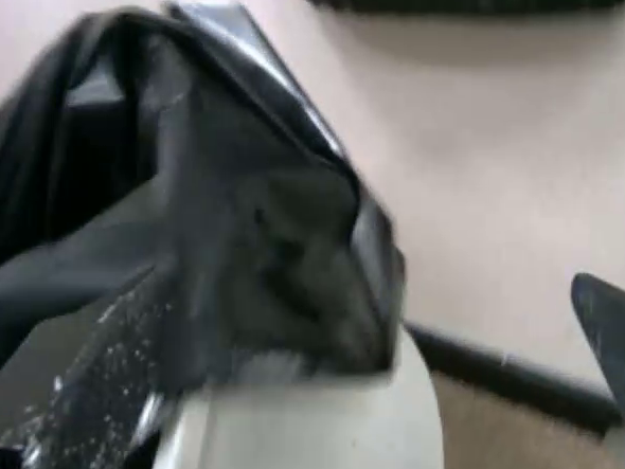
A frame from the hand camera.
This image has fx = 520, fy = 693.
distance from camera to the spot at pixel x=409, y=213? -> 56.5 cm
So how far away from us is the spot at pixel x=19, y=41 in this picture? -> 82.7 cm
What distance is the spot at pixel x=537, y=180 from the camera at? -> 44.9 cm
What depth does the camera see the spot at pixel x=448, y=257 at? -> 56.8 cm
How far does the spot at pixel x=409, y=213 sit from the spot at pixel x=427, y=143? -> 8.3 cm
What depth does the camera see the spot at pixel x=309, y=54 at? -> 51.8 cm
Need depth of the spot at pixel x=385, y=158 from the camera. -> 53.8 cm
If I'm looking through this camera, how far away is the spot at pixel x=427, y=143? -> 49.8 cm
